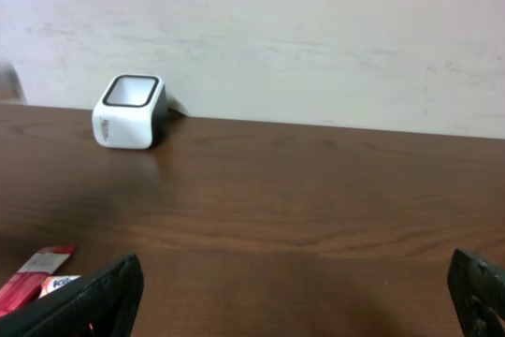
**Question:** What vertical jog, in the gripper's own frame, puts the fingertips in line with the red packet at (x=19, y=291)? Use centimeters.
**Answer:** down by 12.5

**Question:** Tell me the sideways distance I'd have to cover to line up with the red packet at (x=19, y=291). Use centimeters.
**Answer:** left by 22.4

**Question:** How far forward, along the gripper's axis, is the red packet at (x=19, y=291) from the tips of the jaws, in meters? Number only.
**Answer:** 0.110

